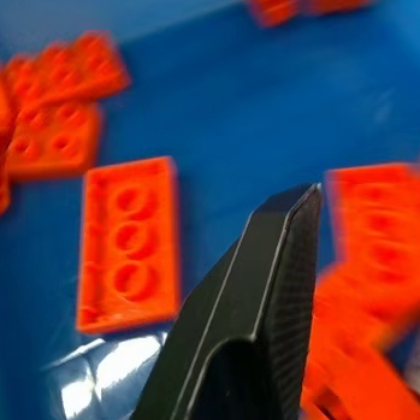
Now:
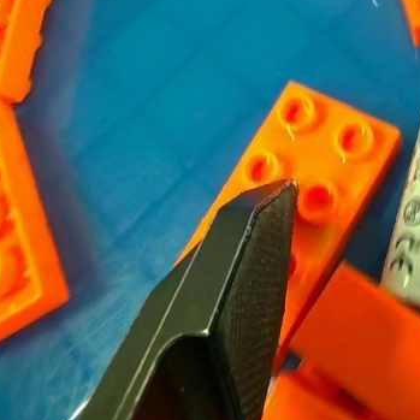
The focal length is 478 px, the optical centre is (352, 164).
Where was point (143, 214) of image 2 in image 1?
hidden
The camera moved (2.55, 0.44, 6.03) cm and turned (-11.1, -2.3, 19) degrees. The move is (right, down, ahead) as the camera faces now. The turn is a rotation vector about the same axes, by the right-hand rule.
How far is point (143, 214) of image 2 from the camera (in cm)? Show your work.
In image 1: hidden, so can't triangulate
Depth ≈ 12.0 cm
